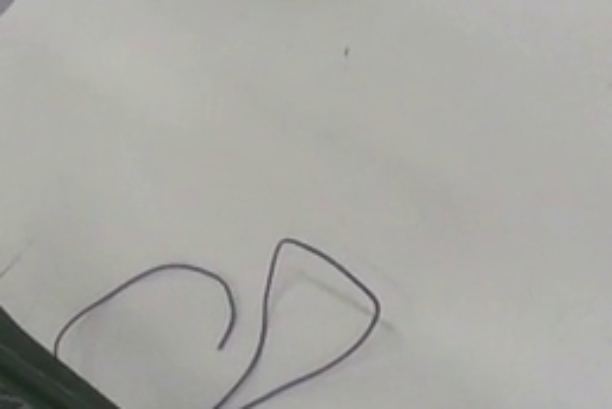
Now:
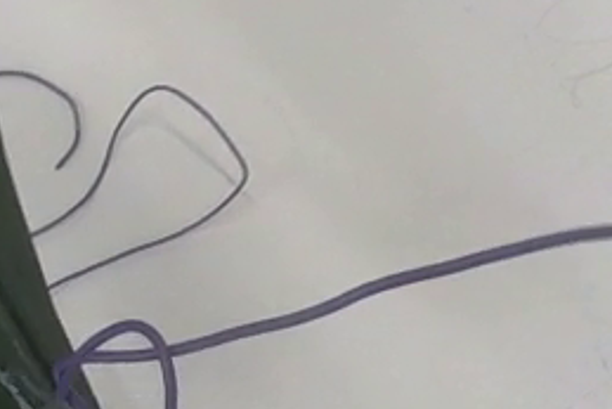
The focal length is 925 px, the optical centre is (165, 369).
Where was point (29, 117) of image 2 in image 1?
[189, 306]
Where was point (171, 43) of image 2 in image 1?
[309, 199]
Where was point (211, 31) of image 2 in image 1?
[346, 178]
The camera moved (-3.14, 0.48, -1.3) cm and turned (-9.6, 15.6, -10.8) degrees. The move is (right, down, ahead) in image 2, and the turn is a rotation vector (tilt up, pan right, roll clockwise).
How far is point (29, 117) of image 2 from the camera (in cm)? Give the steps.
Same point in image 1: (189, 306)
Lens distortion: small
Corrected for the turn = (189, 306) rotated by (9.6, -15.6, 10.8) degrees = (-42, 124)
Disparity in x = -42 - 29 = -71 px
Pixels from centre = -42 - 165 = -207 px
Depth = (focal length * move right - pixels from centre * move ahead) / disparity = (925 * (-3.14) - (-207) * (-1.3)) / (-71) = (-2904.5 - 269.1) / (-71) = -3173.6 / (-71) = 44.7 cm
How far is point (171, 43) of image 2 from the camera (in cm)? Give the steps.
Same point in image 1: (309, 199)
Lens distortion: small
Corrected for the turn = (309, 199) rotated by (9.6, -15.6, 10.8) degrees = (103, 42)
Disparity in x = 103 - 171 = -68 px
Pixels from centre = 103 - 165 = -62 px
Depth = (focal length * move right - pixels from centre * move ahead) / disparity = (925 * (-3.14) - (-62) * (-1.3)) / (-68) = (-2904.5 - 80.6) / (-68) = -2985.1 / (-68) = 43.9 cm
